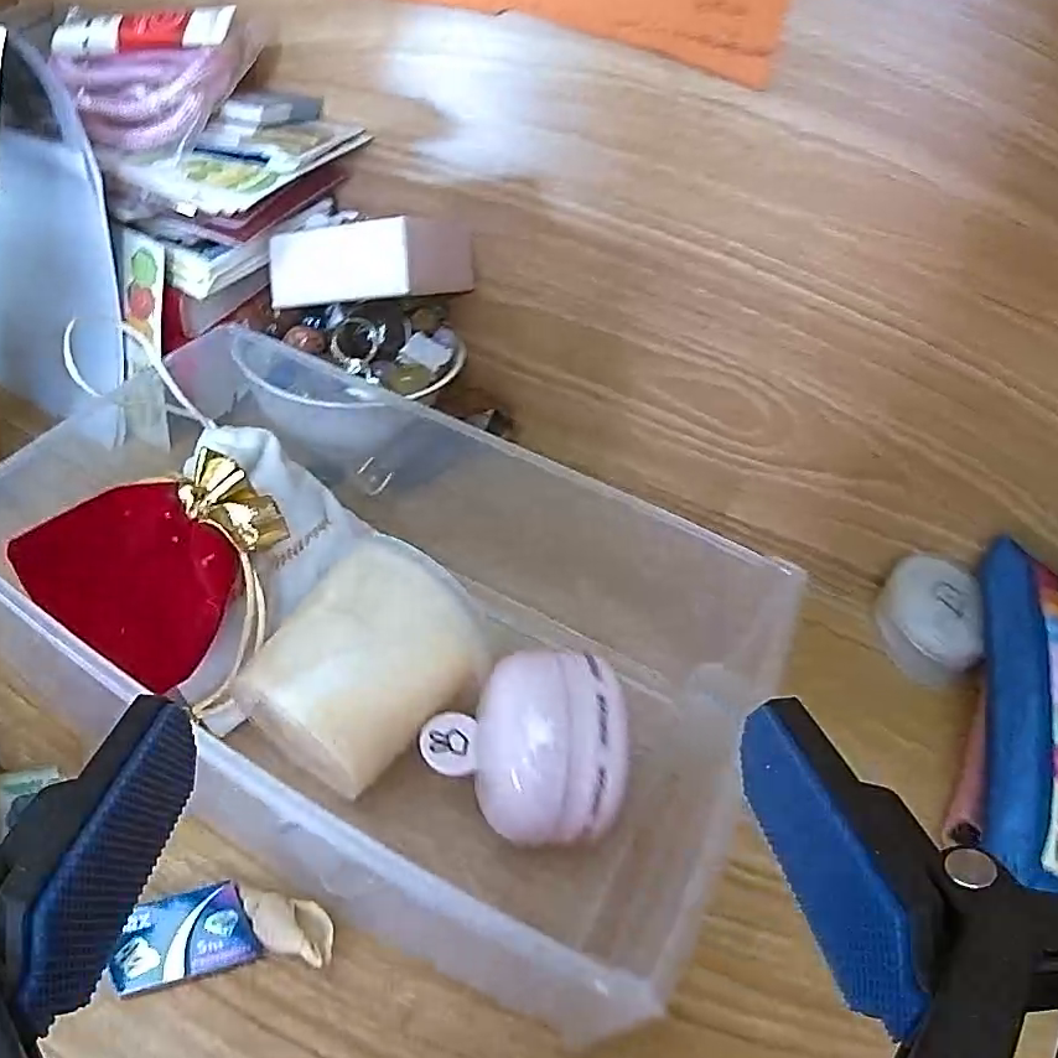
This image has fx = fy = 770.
If I put my fingers on the left side of the small blue packet at (185, 949), from the camera's view, are they between the small blue packet at (185, 949) and the cream jar?

no

To close the gap between the cream jar and the small blue packet at (185, 949) by moving only the small blue packet at (185, 949), which way should the arm slide it in the image, left or right?

right

Tapping the red velvet pouch on its right edge sends it which way, away from the centre or toward the centre of the image?

away from the centre

If y increases upward from the bottom of the image, is the y of the small blue packet at (185, 949) minus the y of the cream jar negative or positive?

negative

